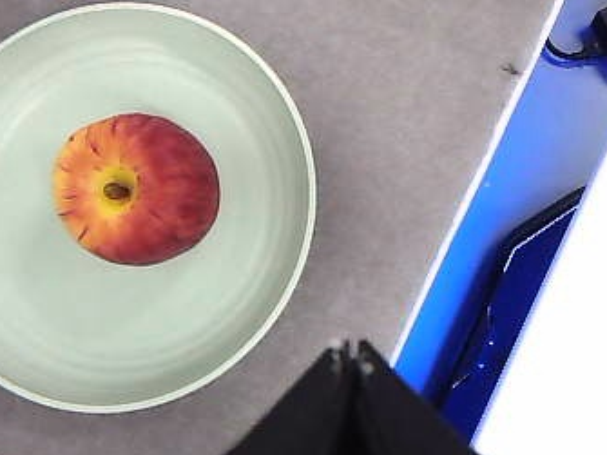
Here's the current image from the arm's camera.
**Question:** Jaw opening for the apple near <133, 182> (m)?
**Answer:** I'd estimate 0.074 m.

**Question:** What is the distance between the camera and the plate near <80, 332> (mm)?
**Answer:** That's 409 mm.

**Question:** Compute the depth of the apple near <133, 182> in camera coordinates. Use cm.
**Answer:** 36.8 cm.

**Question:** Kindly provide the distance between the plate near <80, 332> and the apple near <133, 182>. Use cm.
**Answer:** Roughly 9.2 cm.

